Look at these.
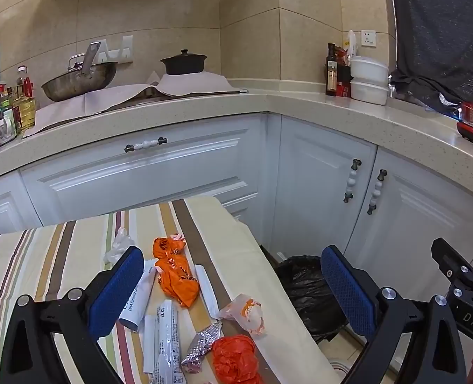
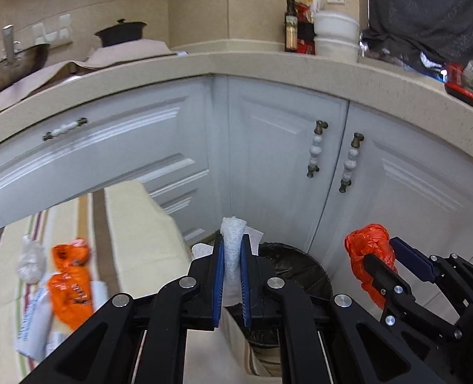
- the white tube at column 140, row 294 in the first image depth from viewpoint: 24.8 centimeters
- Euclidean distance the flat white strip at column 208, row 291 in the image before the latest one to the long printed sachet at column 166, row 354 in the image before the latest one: 10.9 centimeters
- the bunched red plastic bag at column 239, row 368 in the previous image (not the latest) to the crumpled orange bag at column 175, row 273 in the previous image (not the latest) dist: 14.9 centimeters
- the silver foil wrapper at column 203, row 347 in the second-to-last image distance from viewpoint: 19.6 centimeters
